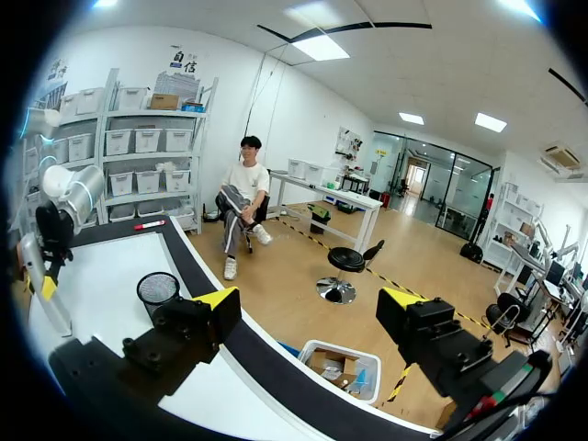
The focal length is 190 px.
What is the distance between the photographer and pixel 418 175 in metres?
5.22

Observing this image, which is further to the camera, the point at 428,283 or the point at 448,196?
the point at 448,196

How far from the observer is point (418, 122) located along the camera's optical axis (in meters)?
4.06

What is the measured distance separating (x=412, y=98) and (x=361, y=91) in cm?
111.0

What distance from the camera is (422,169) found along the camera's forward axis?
512.3cm

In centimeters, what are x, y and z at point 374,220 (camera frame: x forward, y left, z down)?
(222.9, -83.0, 0.2)

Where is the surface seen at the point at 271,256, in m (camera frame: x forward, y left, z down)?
(2.071, 0.370, 0.393)

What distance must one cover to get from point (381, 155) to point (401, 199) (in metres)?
1.54

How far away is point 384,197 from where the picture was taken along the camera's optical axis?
5461 mm

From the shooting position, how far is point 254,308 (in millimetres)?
1336

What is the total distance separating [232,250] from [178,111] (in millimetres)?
1454

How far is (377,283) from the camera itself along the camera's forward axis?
1927 mm

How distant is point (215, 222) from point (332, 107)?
340.7 centimetres

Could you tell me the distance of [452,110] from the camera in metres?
2.57

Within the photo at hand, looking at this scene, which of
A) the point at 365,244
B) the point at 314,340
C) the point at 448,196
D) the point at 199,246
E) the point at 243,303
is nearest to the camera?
the point at 314,340

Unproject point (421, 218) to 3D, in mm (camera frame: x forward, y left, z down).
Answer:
(5317, -3642, -81)

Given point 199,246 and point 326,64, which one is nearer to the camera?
point 199,246

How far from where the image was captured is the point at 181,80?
1.45 metres

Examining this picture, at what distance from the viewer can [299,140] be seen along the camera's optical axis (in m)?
3.41

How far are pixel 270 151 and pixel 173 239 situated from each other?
2.74 meters

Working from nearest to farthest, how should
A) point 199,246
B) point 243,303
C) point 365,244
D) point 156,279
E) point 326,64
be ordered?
1. point 156,279
2. point 243,303
3. point 199,246
4. point 365,244
5. point 326,64

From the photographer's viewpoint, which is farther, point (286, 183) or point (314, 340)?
point (286, 183)

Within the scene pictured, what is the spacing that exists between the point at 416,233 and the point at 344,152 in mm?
2711
